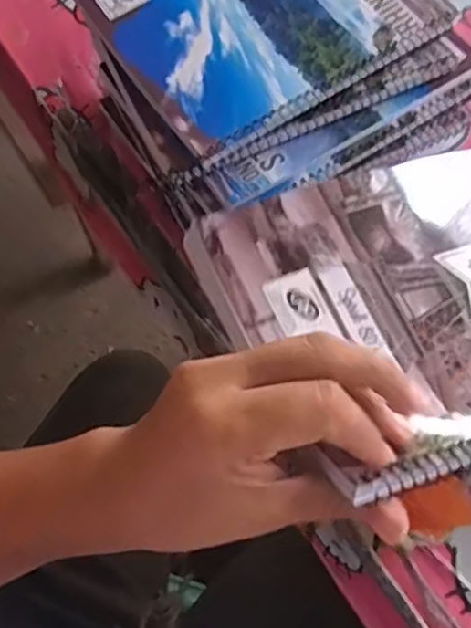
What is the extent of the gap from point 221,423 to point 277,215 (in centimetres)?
12.8

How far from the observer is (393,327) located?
11.48 inches

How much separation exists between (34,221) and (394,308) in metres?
1.141

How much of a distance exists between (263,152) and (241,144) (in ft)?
0.063

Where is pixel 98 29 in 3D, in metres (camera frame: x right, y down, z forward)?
(-0.085, -0.175, 0.402)

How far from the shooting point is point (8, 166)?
4.350ft

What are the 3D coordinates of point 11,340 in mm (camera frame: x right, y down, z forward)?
(-458, 56, 1313)

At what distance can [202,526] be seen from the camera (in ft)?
0.779

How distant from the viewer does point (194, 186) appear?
38.0 centimetres

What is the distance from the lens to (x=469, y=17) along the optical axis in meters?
0.519

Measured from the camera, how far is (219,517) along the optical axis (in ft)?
0.772

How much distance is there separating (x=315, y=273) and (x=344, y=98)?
15.6 centimetres

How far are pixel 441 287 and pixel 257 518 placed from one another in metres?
0.140

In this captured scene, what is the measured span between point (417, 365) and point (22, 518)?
0.181 m

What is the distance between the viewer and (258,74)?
39.2 cm

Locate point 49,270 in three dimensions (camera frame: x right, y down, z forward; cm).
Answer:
(-37.8, -8.7, 131.2)

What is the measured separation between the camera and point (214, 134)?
37.5 cm

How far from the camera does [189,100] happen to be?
1.256 ft
